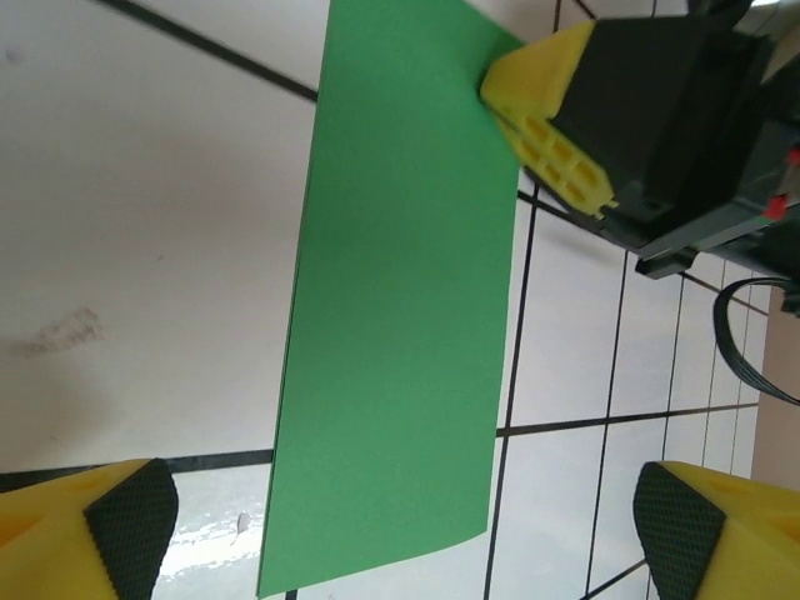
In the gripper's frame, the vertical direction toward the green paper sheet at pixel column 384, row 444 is down.
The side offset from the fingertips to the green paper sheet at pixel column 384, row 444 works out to 6 mm left.
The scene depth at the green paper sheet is 163 mm.
